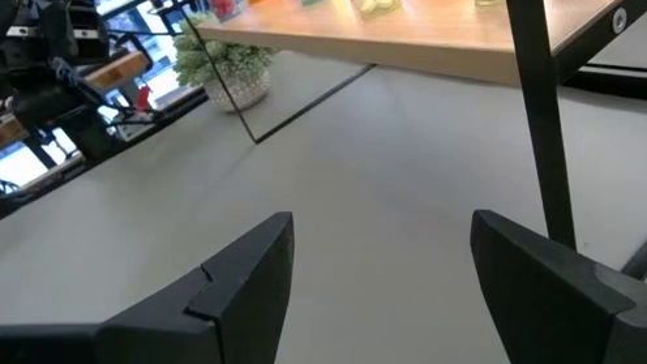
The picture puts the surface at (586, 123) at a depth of 301 millimetres.
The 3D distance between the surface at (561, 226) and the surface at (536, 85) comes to 58 millimetres.
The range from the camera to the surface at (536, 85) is 120 millimetres.
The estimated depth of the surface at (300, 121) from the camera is 505 millimetres.
